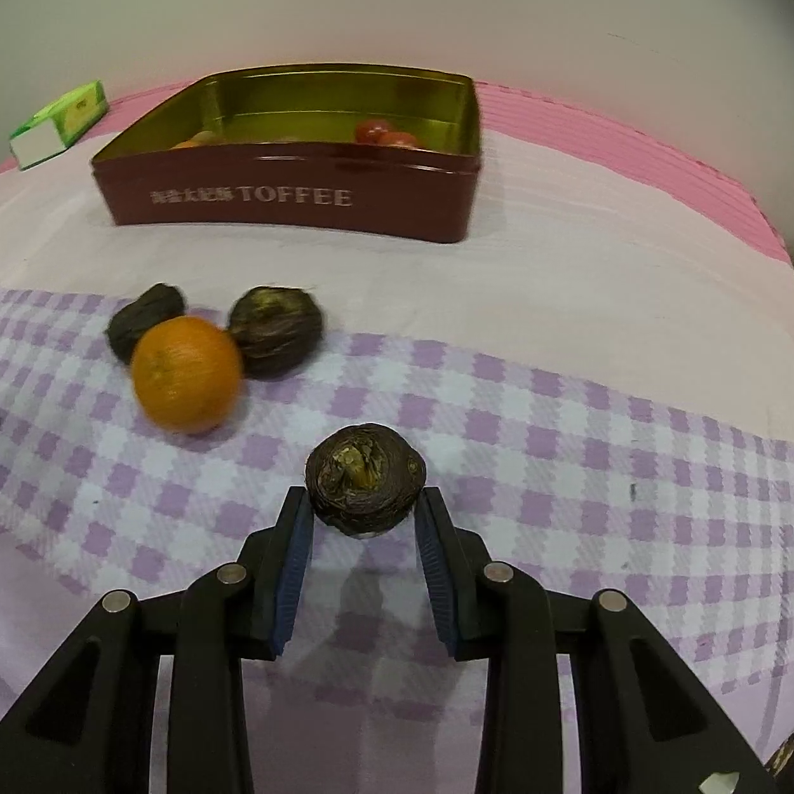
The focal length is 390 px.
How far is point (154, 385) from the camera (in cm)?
11.6
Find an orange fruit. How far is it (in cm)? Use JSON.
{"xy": [187, 365], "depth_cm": 11.6}
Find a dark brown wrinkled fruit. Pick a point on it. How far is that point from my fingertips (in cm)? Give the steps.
Where the fingertips would meet: at (366, 507), depth ≈ 12.9 cm
Dark brown wrinkled fruit: at (363, 477), depth ≈ 11.2 cm
Ahead = object depth - fingertip depth = 11.2 - 12.9 = -1.7 cm
Right of the fingertips ≈ -0.1 cm
Down from the fingertips ≈ -1.4 cm
Total distance = √(ahead² + right² + down²) = √((-1.7)² + (-0.1)² + (-1.4)²) = 2.2 cm
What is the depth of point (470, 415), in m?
0.145
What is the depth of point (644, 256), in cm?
19.7
